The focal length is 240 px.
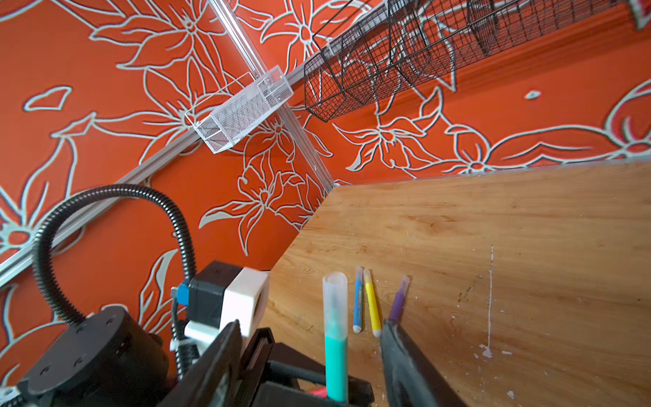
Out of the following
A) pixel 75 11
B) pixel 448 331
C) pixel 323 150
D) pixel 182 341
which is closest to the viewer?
pixel 182 341

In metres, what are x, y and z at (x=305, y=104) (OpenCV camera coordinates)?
(-0.063, -0.279, 0.713)

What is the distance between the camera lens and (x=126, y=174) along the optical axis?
52.1cm

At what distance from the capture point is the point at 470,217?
19.77 inches

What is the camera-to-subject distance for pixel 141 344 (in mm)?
179

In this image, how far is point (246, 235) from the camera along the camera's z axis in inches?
29.37

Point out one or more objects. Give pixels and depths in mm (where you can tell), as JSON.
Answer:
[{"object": "clear pen cap", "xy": [335, 299]}, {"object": "green pen", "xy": [336, 362], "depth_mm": 158}]

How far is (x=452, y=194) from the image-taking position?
1.889ft

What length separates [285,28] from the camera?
629mm

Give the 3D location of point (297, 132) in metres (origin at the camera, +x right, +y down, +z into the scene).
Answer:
(-0.105, -0.243, 0.861)

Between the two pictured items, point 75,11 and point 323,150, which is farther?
point 323,150

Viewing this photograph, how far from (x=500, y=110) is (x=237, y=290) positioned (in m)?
0.58

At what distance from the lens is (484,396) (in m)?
0.31

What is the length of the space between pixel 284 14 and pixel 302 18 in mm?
60

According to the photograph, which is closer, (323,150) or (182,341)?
(182,341)

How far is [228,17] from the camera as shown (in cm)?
69.0

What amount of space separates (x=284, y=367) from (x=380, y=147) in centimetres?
63.5

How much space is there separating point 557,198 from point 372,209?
1.218ft
